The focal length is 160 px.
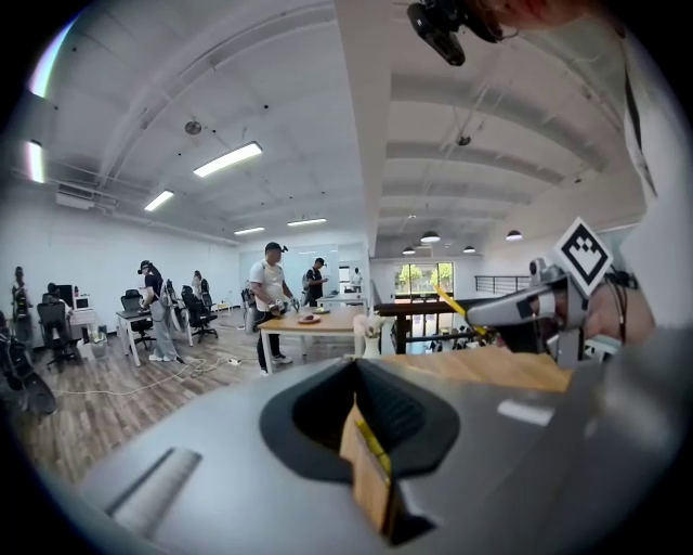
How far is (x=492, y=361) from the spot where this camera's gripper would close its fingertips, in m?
0.970

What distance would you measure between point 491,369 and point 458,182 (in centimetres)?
506.0

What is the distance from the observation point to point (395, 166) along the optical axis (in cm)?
328.8

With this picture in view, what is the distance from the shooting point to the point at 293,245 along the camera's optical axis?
5486mm

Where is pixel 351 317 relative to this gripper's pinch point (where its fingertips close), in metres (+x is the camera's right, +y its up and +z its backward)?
(-0.008, -0.369, -1.585)

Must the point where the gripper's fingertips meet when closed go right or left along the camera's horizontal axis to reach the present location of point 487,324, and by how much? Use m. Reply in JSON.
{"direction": "right", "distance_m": 0.150}

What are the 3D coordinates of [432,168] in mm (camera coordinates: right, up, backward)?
(1946, 2608, -3272)

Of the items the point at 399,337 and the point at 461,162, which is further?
the point at 461,162

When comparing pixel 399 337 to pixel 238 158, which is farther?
pixel 238 158

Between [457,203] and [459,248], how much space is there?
1992mm

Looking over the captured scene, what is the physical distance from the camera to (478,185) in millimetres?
3776

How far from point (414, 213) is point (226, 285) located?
690.8cm

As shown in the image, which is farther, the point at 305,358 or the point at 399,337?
the point at 305,358

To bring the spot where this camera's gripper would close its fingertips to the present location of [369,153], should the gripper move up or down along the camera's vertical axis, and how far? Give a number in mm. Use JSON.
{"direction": "up", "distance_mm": 1008}

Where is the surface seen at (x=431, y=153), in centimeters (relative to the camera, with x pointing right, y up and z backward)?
(167.9, 259.9, -275.0)

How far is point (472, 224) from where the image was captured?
18.294ft

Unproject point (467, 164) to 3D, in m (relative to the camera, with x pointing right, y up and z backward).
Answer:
(2.597, 2.536, -2.782)

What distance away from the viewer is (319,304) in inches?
119.56

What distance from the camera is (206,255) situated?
4.188 meters

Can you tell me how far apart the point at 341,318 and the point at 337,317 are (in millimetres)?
81

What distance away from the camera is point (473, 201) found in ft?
14.552

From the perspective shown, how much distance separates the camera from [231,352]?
7.111 feet

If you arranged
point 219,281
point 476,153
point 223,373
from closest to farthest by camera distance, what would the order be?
point 223,373, point 476,153, point 219,281

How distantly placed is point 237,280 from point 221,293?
0.815 metres

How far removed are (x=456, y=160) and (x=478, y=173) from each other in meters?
1.230

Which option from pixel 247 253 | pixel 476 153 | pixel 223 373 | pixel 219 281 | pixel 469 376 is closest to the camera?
pixel 469 376

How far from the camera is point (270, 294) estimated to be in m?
1.798
